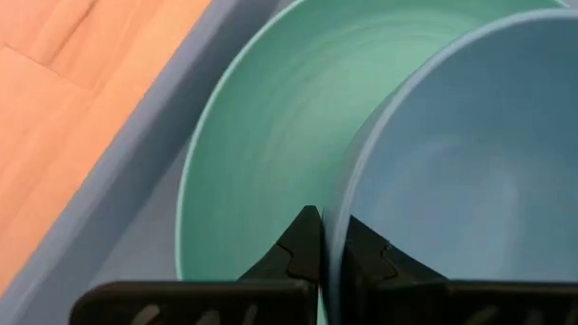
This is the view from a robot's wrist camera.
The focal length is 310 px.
Tell me if the spot at (564, 62) is nearer to the camera than 30 centimeters. yes
If you stretched a string from the spot at (74, 141) straight to the spot at (331, 135), how long would it be? 12.7 centimeters
What's the distance to the spot at (354, 281) from the camera position? 6.8 centimeters
I'd like the distance from the camera to the spot at (500, 80). 11.6 centimeters
how far is the spot at (510, 162) from the spot at (564, 62) in real life 4.6 centimeters
What is the distance between the spot at (500, 80) and the spot at (422, 80), measured point to point? 4.8 centimeters
What is the depth value of the spot at (74, 141)? 14.7 centimeters
i need the depth for the spot at (331, 135) 16.4 centimeters
